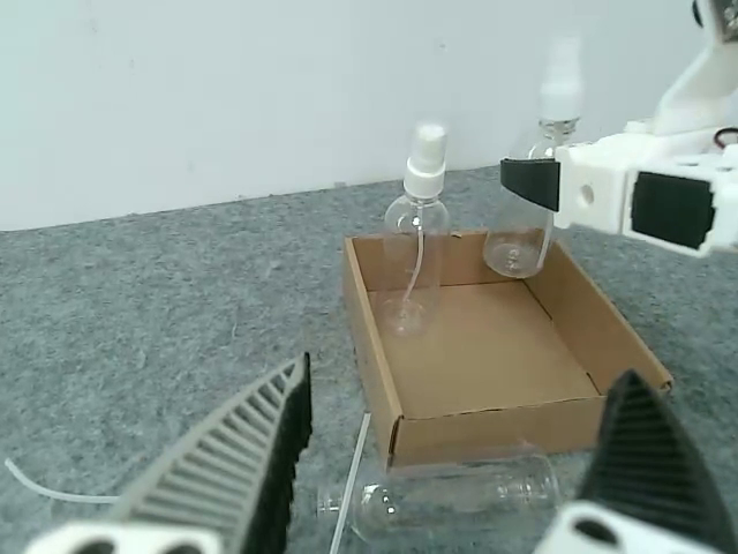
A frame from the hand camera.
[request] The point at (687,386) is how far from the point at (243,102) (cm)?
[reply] 44.5 cm
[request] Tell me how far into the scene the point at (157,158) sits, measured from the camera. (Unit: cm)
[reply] Roughly 50.4 cm.
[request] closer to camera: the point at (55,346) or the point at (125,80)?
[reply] The point at (55,346) is closer to the camera.
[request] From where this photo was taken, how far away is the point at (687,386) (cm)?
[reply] Looks like 37.2 cm.
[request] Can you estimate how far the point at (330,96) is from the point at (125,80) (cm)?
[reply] Just about 18.8 cm.
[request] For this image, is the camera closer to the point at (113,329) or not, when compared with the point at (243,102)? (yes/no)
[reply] yes
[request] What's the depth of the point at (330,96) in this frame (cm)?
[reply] I'd say 52.6 cm.
